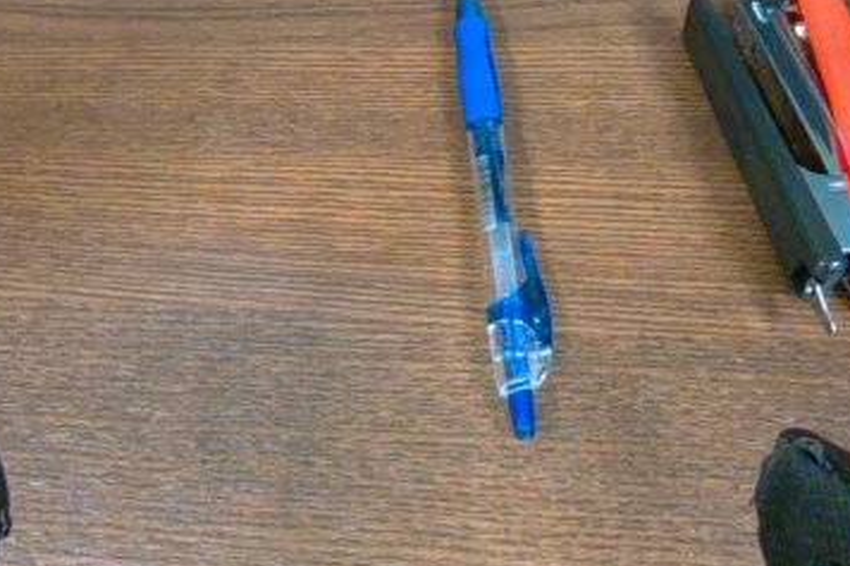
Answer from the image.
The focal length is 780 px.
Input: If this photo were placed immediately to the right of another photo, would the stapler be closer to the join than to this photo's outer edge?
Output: no
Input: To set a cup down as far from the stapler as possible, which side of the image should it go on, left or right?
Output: left
